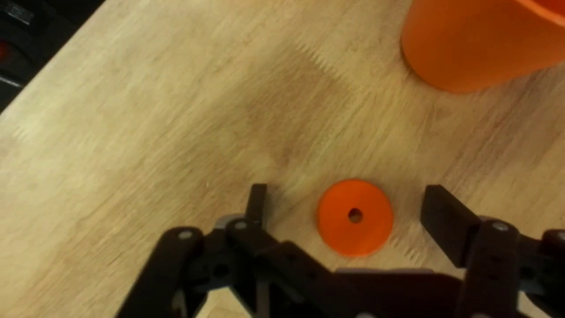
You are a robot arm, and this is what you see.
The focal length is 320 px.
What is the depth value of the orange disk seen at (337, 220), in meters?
around 0.155 m
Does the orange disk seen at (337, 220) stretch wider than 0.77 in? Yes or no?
yes
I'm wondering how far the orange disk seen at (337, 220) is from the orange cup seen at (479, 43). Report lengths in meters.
around 0.091 m
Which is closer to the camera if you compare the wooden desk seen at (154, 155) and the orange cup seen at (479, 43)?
the orange cup
